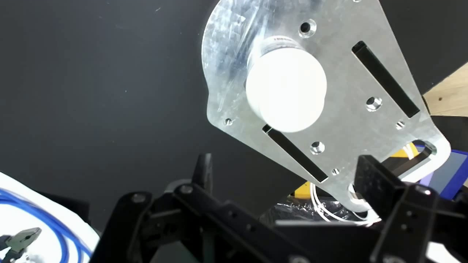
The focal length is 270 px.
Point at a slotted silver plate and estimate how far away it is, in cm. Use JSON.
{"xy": [343, 84], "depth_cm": 25.7}
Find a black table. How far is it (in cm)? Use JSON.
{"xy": [110, 91], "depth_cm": 29.2}
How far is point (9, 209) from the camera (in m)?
0.39
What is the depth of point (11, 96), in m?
0.30
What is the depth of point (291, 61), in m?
0.18
